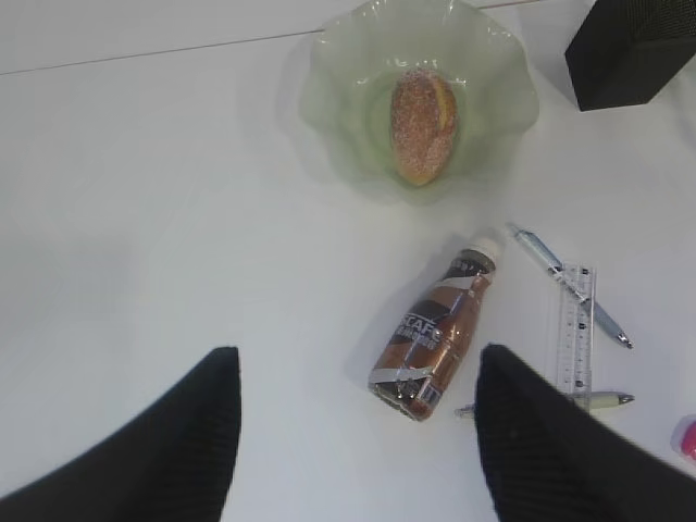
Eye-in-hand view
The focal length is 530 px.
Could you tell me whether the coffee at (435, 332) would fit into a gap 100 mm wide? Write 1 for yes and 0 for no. 1
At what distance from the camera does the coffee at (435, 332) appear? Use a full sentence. In this image, the depth of the coffee at (435, 332) is roughly 16.8 in.
